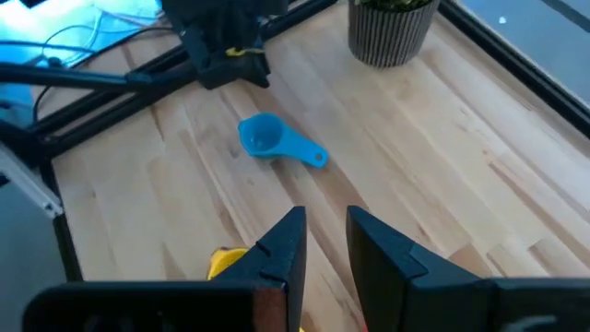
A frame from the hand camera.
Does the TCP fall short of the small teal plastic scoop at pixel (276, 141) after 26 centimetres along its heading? yes
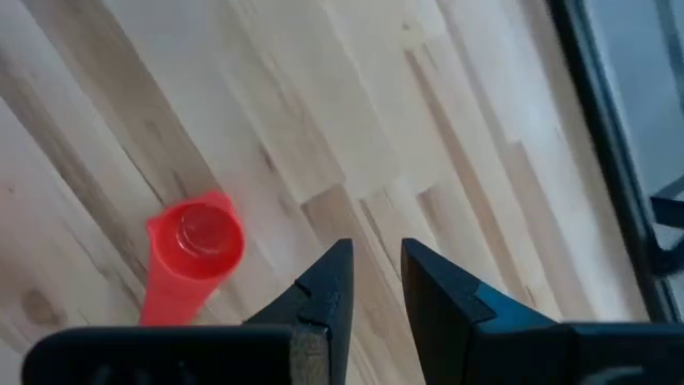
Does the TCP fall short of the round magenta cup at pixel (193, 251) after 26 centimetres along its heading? no
